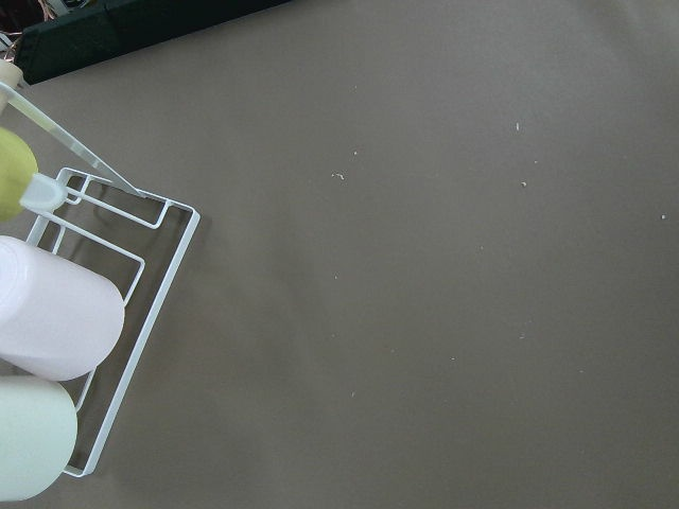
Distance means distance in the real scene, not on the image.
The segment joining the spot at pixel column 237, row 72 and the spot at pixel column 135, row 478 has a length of 36.8 centimeters.
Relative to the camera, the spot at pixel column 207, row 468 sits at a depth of 38.6 centimeters.
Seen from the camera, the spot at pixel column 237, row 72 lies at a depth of 47.5 centimeters.
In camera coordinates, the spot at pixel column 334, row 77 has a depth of 46.8 centimeters.
